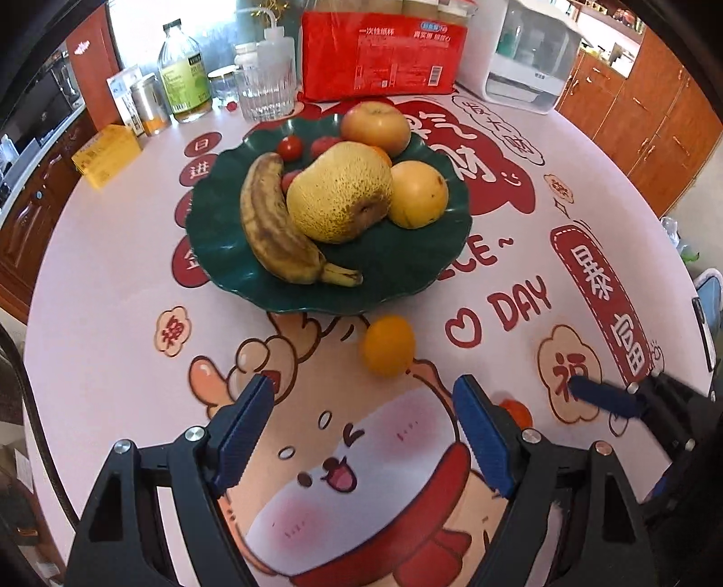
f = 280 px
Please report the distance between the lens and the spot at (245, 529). 12.1 centimeters
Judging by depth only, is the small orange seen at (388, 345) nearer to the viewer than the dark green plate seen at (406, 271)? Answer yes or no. Yes
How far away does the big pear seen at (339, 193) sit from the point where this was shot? 15.0 centimeters
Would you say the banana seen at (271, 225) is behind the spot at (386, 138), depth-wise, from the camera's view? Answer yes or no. No
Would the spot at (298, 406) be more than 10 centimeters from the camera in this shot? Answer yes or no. Yes
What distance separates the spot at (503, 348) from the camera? 18.4 centimeters
